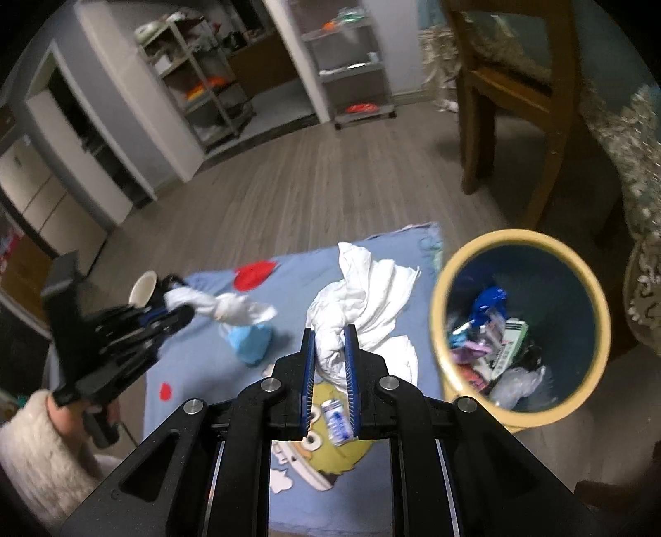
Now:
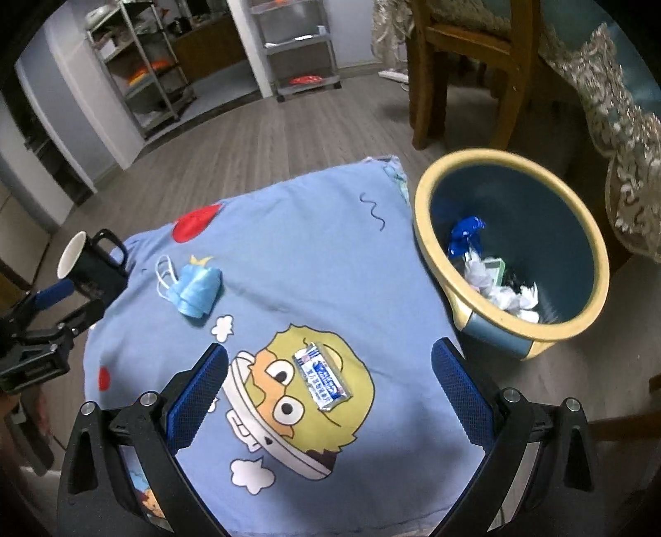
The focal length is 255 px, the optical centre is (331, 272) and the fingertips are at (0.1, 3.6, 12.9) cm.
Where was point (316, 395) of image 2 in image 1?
[332, 434]
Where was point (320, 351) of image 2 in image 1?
[341, 404]
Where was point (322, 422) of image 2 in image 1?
[333, 453]
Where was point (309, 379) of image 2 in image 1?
[329, 422]
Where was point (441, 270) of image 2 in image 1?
[440, 359]
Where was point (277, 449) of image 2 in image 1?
[298, 465]
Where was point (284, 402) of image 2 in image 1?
[309, 434]
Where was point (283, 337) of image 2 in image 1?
[316, 387]
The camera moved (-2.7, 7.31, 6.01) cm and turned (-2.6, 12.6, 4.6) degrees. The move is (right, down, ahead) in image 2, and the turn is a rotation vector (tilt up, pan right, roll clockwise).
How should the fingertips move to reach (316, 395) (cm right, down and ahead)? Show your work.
Same point in image 1: (332, 434)
Lens distortion: too large to triangulate
Depth by eye ≈ 19.1 cm
Right of the camera ≈ -1.3 cm
Down from the camera ≈ 10.1 cm
From the fingertips = (right, down, depth) − fingertips = (-1.3, 10.1, 19.1) − (0.1, 3.6, 12.9) = (-1.4, 6.5, 6.2) cm
Between the fingers? no
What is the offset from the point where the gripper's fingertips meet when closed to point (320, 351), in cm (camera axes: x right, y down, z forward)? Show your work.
Same point in image 1: (341, 404)
Lens distortion: too large to triangulate
Depth by eye ≈ 20.9 cm
Right of the camera ≈ -0.9 cm
Down from the camera ≈ 6.7 cm
From the fingertips = (right, down, depth) − fingertips = (-0.9, 6.7, 20.9) − (0.1, 3.6, 12.9) = (-1.0, 3.1, 8.0) cm
Between the fingers? no
